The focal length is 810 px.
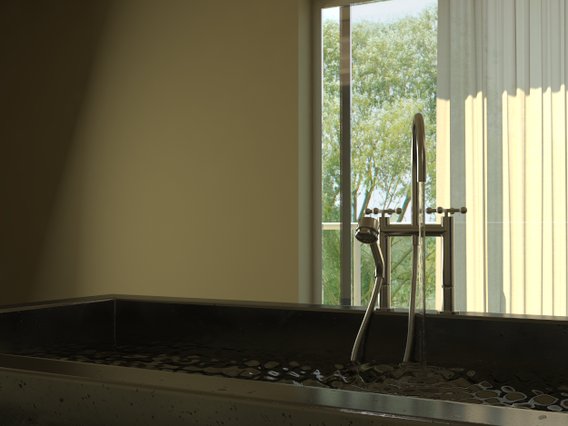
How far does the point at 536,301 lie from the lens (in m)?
3.87

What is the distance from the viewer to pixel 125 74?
528 centimetres

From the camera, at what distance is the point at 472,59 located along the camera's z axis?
4.05 meters

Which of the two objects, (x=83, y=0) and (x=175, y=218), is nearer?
(x=175, y=218)

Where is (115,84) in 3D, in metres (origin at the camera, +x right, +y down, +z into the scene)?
(-1.10, -0.85, 5.33)

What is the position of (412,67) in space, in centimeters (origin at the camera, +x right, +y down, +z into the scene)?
(71, -81, 444)

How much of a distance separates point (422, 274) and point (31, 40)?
187 inches

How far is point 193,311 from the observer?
2.21m

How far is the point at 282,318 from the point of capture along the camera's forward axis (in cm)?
206

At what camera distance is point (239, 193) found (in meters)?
4.81

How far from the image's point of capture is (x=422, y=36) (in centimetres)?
441

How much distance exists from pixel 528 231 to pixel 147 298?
7.30 ft

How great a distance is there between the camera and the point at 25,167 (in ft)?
18.8

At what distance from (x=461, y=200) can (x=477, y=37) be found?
2.72ft

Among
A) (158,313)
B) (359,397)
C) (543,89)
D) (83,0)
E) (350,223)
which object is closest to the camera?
(359,397)

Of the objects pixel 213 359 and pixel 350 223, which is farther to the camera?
pixel 350 223

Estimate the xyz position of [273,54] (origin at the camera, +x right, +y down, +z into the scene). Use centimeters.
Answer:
(-6, -93, 471)

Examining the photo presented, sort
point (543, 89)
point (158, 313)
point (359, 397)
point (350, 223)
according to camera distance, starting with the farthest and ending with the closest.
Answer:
1. point (350, 223)
2. point (543, 89)
3. point (158, 313)
4. point (359, 397)

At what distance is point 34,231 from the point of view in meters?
5.69

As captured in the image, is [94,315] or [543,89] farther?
[543,89]

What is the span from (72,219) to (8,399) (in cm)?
448

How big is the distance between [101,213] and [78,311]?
10.5 ft

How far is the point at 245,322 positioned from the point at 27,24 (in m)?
4.34
